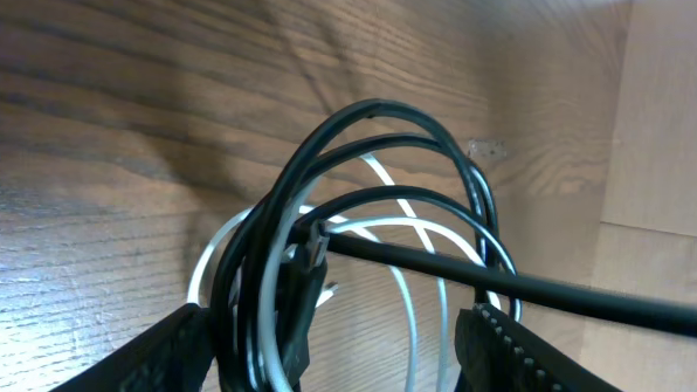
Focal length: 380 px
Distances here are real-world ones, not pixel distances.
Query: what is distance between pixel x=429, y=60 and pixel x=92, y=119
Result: 219 mm.
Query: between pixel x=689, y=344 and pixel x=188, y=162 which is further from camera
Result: Pixel x=689, y=344.
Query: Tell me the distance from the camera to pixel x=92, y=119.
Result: 135 mm.
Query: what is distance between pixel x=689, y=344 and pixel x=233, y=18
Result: 848 mm.
